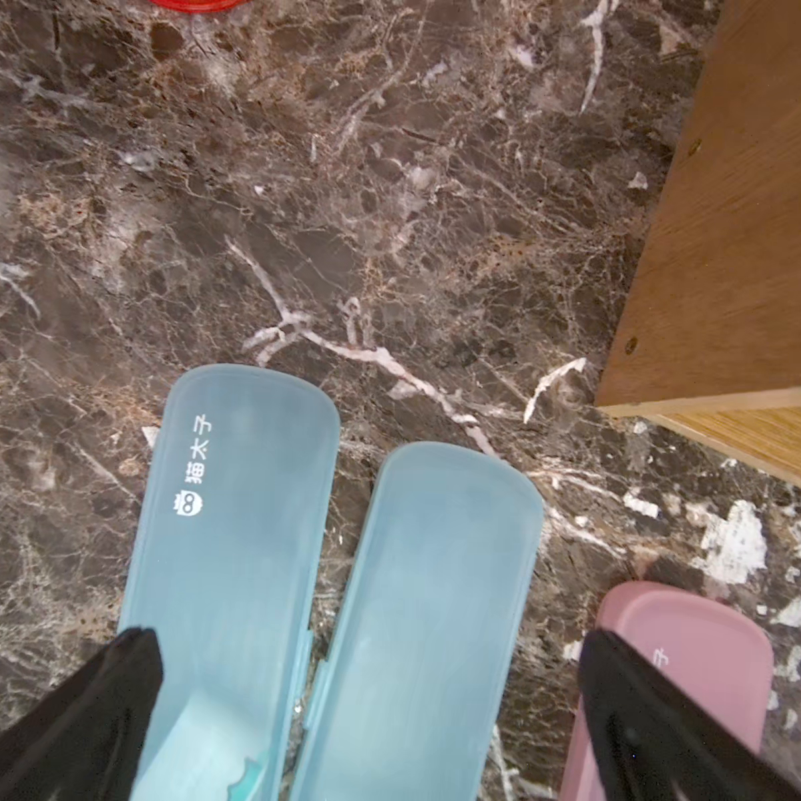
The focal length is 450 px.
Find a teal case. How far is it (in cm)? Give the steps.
Location: (219, 588)
Edge pixels: (128, 575), (310, 599)
Apparent span = sqrt((310 - 128)^2 + (599 - 575)^2) = 184 px
Real span ≈ 7.4 cm
Distance = focal length * real span / apparent span = 450 * 7.4 / 184 = 18.1 cm
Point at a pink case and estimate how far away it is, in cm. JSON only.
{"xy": [713, 652], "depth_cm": 19.5}
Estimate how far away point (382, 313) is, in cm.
21.3
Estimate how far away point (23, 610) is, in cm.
19.2
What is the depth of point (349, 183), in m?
0.216
